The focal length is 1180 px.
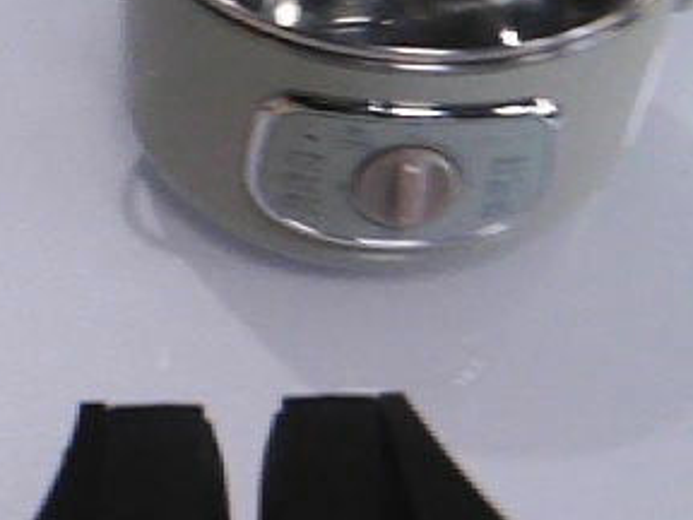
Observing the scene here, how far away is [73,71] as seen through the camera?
2.025 feet

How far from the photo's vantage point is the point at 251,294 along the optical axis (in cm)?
53.3

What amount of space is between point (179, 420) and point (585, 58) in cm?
36.8

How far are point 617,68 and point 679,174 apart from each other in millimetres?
150

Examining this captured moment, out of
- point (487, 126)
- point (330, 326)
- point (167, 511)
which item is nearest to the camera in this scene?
point (167, 511)

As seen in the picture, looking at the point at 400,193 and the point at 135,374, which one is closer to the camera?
the point at 400,193

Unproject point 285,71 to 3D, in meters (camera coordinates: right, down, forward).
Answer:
(-0.023, -0.071, 0.440)

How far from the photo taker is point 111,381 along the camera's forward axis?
1.631ft

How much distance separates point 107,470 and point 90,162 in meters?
0.487

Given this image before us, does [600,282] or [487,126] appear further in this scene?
[600,282]

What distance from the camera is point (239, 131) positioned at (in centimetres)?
47.0

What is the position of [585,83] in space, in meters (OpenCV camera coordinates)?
(0.092, -0.069, 0.466)

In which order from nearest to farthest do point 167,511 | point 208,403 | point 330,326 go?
point 167,511 → point 208,403 → point 330,326

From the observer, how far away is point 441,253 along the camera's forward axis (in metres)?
0.513

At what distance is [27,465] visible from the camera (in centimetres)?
46.8

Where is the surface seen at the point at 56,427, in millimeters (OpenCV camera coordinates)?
(-118, 68, 480)

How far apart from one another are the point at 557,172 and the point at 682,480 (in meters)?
0.131

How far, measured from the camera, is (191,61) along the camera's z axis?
0.466 meters

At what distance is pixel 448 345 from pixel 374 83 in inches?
5.54

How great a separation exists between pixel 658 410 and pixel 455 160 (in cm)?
14.4

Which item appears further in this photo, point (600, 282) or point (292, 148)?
point (600, 282)

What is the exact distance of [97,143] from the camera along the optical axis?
58.4 cm

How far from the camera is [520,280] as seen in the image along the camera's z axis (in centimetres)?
55.6
